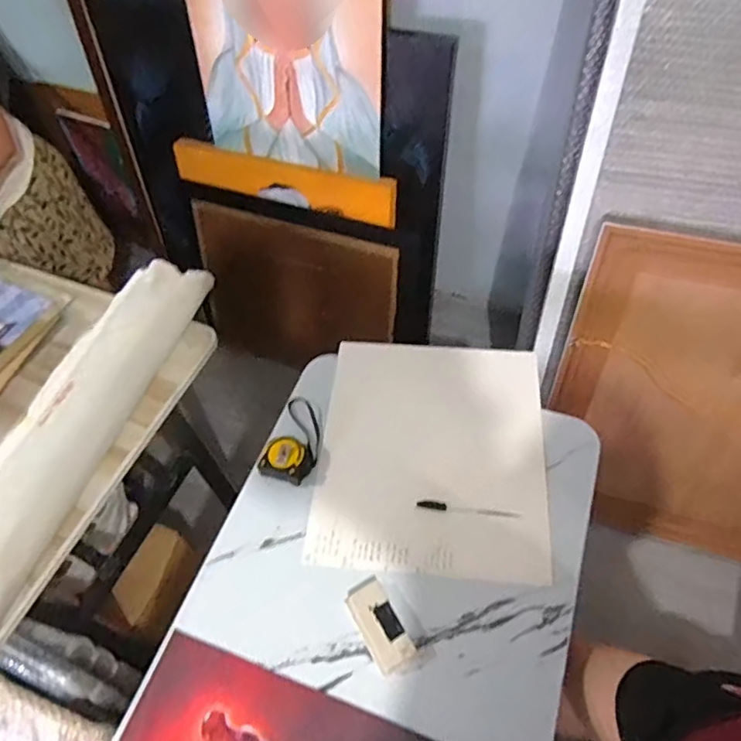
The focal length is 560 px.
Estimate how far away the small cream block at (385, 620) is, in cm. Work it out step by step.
Edges: (356, 585), (402, 667)
Physical size ≈ 12.3 cm
Apparent size = √((402 - 356)² + (667 - 585)²) = 94 px
Distance = focal length × physical size / apparent size = 560 × 12.3 / 94 = 73.3 cm
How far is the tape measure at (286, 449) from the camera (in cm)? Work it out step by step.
Edges: (306, 398), (265, 476)
Physical size ≈ 13.8 cm
Apparent size = √((306 - 265)² + (476 - 398)²) = 88 px
Distance = focal length × physical size / apparent size = 560 × 13.8 / 88 = 87.8 cm
